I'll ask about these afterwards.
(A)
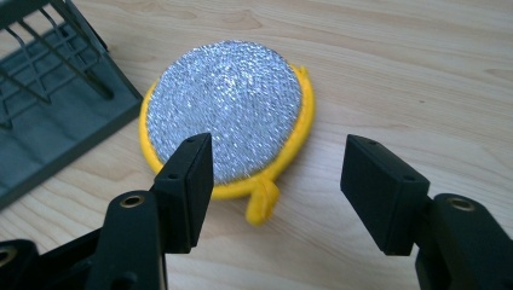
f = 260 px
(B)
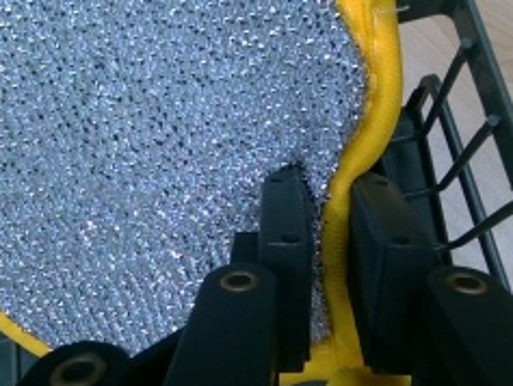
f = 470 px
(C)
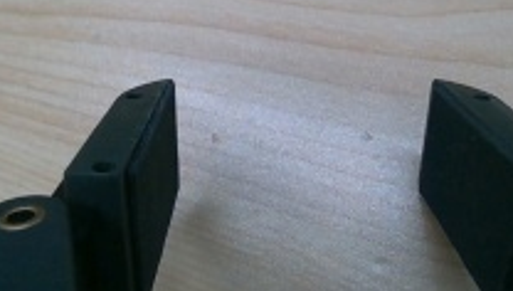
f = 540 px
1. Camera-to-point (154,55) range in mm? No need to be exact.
135
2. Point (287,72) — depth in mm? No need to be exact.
127
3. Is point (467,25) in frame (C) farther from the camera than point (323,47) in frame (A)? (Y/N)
N
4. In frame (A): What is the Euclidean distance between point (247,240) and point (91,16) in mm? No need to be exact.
283
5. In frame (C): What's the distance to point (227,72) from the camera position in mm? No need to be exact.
130
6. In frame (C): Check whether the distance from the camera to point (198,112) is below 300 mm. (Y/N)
Y
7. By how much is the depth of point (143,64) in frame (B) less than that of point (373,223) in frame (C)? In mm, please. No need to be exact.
22
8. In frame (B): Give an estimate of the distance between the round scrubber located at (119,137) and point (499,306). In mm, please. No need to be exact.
70
